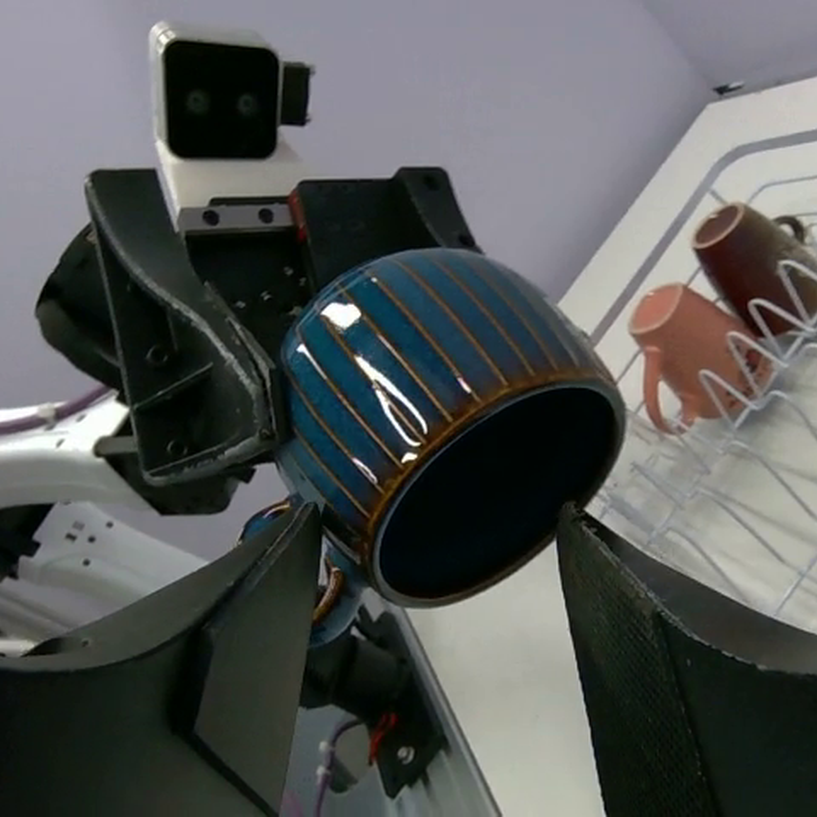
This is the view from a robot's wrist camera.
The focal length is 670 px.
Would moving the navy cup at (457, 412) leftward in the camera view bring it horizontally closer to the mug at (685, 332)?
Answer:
no
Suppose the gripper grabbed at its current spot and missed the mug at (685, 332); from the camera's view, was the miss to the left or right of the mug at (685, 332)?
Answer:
left
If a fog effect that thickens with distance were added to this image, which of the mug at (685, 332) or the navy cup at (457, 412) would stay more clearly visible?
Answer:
the navy cup
